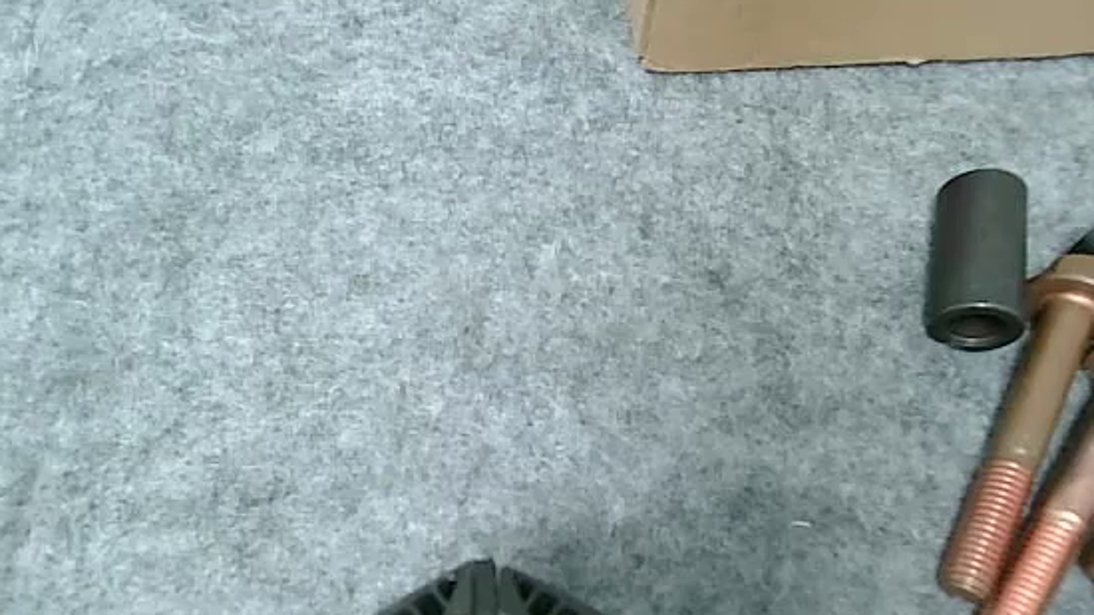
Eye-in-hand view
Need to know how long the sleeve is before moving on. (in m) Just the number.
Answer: 0.038
